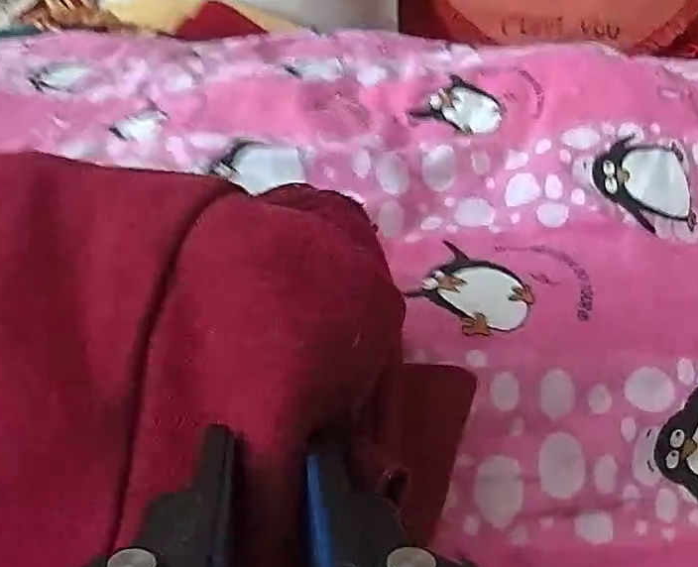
How far is pixel <592, 292> from where the picture was taken (centimetres)?

The distance from the camera to pixel <592, 292> is 21.3 cm.

How far is pixel <588, 372> from where the picture was taken (centimetres)?

From where the picture was taken, pixel <588, 372> is about 19.6 cm away.

How distant is pixel <40, 219> from pixel <175, 429> (centimetres)?

A string stretched from pixel <175, 429> to pixel <40, 219> would measure 8.8 cm.

Estimate how far from the lens pixel <656, 360> is. Use centimetres.

Judging by eye, pixel <656, 360> is 19.8 cm from the camera.

Quick one: depth of pixel <175, 429> (centimetres)?

Measured from the camera, pixel <175, 429> is 12.8 cm away.

